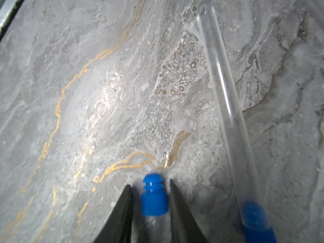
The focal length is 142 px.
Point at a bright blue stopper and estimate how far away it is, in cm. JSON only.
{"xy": [154, 200], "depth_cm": 8.8}
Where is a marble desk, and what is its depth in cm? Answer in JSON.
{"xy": [66, 99], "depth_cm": 10.8}
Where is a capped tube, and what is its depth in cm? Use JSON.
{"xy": [226, 99], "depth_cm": 10.5}
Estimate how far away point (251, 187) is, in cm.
9.5
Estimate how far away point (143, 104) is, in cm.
10.6
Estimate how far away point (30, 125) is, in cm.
10.5
